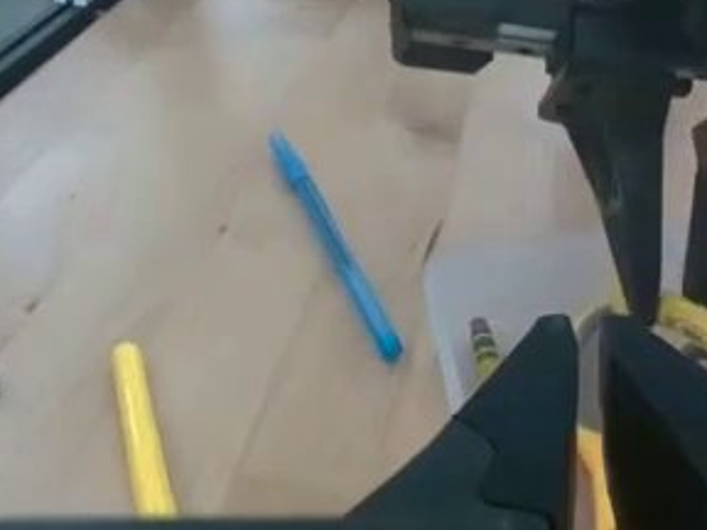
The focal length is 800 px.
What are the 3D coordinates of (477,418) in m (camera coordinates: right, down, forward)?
(0.012, 0.014, 0.075)

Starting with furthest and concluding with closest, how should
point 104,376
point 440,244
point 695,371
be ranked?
point 440,244 → point 104,376 → point 695,371

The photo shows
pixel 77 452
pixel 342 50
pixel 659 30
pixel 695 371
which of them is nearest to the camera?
pixel 695 371

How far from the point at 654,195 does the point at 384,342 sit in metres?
0.117

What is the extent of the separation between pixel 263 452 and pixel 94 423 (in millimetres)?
56

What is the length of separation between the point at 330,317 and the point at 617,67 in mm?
151

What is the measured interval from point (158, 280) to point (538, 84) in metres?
0.245

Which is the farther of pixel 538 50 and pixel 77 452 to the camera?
pixel 77 452

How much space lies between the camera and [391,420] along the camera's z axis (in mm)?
276

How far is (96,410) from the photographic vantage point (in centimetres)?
28.6

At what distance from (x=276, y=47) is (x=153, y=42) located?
0.228 feet

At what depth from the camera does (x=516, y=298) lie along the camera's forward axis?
29.4cm

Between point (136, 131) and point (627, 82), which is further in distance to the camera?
point (136, 131)

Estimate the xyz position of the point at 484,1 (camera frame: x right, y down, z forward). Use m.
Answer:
(0.035, -0.071, 0.210)

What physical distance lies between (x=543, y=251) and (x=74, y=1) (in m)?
0.362

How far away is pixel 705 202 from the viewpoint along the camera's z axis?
231mm

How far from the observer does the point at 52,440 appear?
27.7cm

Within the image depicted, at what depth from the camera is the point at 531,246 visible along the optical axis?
290 millimetres

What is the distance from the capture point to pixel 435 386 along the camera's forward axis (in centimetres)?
28.6

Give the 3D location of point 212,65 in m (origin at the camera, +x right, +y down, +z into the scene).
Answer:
(-0.077, -0.113, 0.472)

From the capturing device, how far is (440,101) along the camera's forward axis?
0.440 meters

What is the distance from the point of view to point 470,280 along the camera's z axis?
29.0 cm
